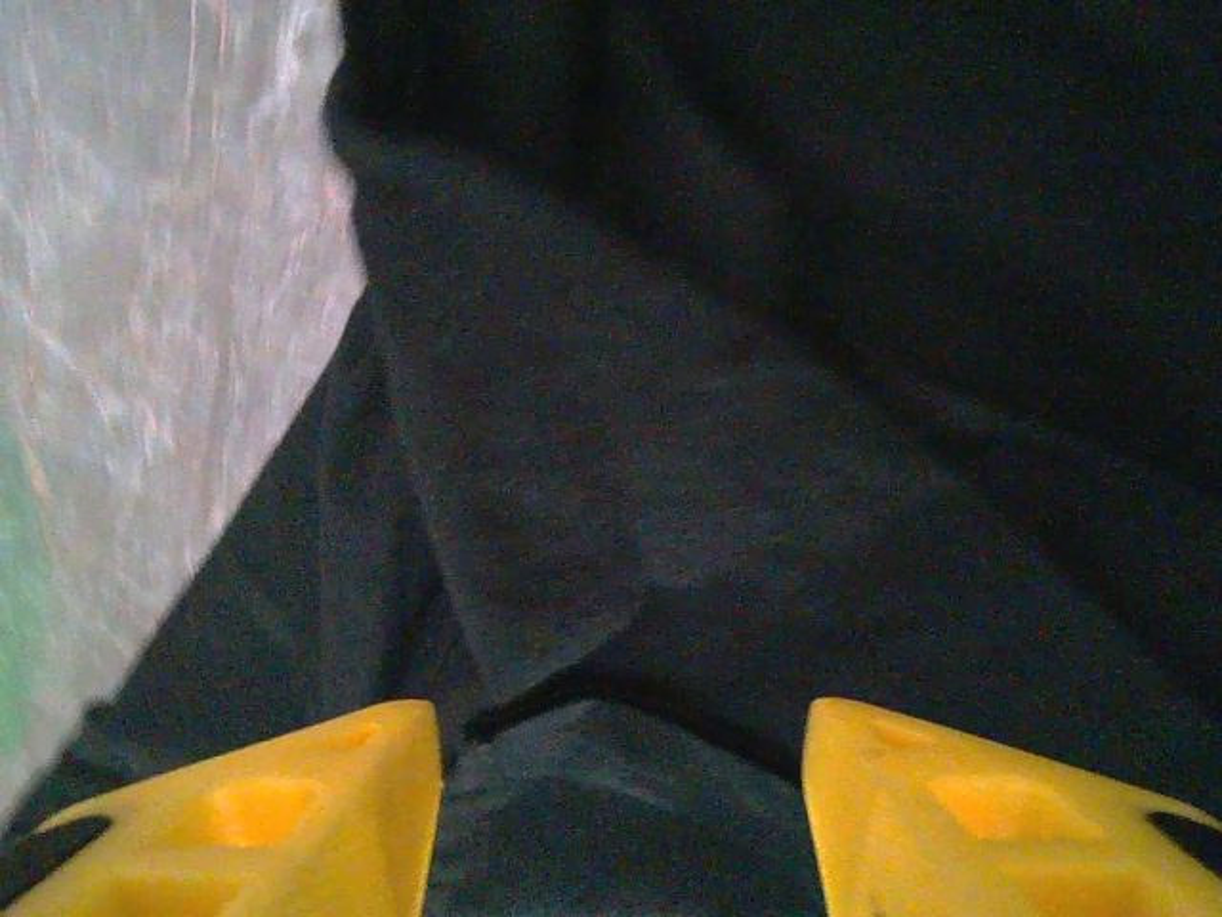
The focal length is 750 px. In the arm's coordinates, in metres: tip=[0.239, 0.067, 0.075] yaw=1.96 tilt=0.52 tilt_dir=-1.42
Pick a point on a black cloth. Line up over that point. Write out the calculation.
Black cloth: at (850, 371)
Where the gripper would land: (760, 561)
Offset right in the picture ≈ 0.011 m
Offset up in the picture ≈ 0.035 m
Picture right, in the arm's axes = (cos(yaw), sin(yaw)) = (cos(1.96), sin(1.96)) = (-0.379, 0.925)
Picture up, in the arm's axes = (-sin(yaw), cos(yaw)) = (-0.925, -0.379)
Move = offset right × picture right + offset up × picture up = 0.011 × (-0.379, 0.925) + 0.035 × (-0.925, -0.379) = (-0.037, -0.003) m
Goal = tip + move = (0.239, 0.067) + (-0.037, -0.003) = (0.202, 0.064) m
Length of the move = √((-0.037)² + (-0.003)²) = 0.037 m
Lined up before moving (within 0.02 m)? 0.037 ≥ 0.02, so no
